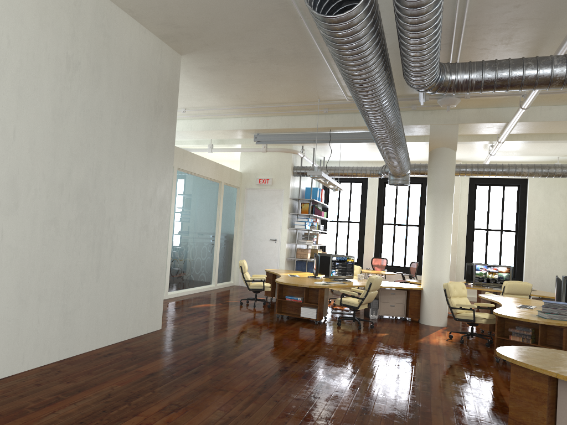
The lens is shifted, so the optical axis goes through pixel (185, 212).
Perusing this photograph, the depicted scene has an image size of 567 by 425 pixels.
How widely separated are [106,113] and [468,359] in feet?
20.7

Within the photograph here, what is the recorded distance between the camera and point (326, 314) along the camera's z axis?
9962 millimetres

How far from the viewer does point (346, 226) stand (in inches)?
912

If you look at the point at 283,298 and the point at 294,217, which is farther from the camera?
the point at 294,217

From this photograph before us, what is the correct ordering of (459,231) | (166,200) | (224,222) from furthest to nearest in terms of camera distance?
1. (459,231)
2. (224,222)
3. (166,200)

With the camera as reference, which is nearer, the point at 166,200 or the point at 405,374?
the point at 405,374

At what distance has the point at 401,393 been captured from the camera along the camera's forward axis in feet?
17.6

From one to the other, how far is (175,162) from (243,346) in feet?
17.5

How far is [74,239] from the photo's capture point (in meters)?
5.82

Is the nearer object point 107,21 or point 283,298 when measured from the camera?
point 107,21

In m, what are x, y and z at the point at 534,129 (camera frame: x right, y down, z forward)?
(7.05, -1.67, 9.93)

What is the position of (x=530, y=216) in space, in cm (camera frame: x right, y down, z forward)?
(1054, 13, 1501)

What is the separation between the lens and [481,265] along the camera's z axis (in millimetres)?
12085

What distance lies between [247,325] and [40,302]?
4.39 metres

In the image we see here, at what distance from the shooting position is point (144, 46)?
700 cm

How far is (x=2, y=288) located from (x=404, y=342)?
658 centimetres

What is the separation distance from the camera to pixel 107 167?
6.33 meters

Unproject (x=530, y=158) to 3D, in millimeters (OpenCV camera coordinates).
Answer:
(10176, -1594, 14494)

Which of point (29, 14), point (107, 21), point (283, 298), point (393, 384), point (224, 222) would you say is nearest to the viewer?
point (29, 14)

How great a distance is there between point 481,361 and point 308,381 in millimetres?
3371

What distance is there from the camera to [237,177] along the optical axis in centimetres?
1497

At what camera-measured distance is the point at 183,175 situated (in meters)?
11.8

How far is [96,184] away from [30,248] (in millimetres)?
1321
